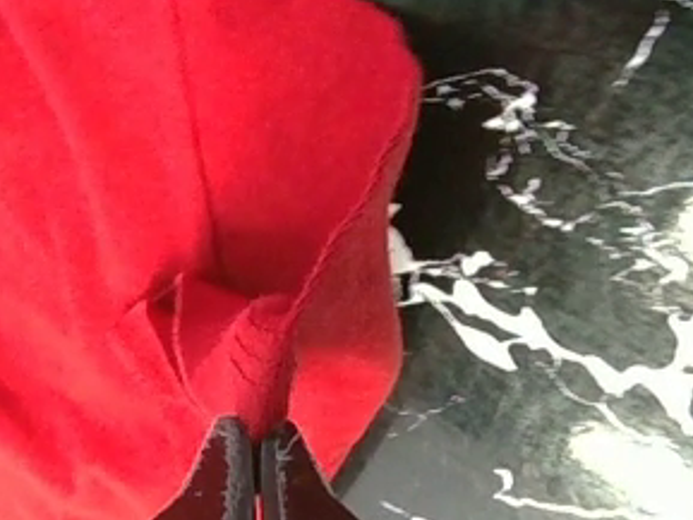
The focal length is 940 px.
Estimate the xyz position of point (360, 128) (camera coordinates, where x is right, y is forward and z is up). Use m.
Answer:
(0.003, 0.220, 0.030)

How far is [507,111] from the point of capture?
0.676 feet

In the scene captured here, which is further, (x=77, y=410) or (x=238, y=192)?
(x=77, y=410)

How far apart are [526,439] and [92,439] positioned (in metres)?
0.161

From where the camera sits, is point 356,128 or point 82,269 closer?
point 356,128

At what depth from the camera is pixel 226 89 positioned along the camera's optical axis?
0.766ft

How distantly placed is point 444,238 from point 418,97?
1.43 inches

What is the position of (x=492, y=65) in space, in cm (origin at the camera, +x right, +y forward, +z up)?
(3.0, 20.3, 4.1)

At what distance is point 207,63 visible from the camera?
0.232 metres

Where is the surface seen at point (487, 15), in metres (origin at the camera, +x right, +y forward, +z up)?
(0.029, 0.199, 0.050)

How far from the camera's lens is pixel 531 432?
24.0cm

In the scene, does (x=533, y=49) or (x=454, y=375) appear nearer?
(x=533, y=49)

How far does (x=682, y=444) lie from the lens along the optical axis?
0.719 ft

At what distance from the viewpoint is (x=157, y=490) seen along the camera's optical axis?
319mm

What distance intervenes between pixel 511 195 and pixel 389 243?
0.097ft

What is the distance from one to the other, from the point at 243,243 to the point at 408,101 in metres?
0.065

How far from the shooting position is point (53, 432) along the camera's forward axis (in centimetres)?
33.1

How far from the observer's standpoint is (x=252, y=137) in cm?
23.5

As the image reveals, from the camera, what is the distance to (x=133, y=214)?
0.261 metres

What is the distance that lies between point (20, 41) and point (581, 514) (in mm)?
195

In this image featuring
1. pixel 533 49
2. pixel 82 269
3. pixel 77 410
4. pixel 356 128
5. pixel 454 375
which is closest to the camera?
pixel 533 49

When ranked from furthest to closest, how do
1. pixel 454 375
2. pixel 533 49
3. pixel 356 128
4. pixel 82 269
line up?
pixel 82 269
pixel 454 375
pixel 356 128
pixel 533 49

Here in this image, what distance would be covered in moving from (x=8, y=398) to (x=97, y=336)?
62 mm
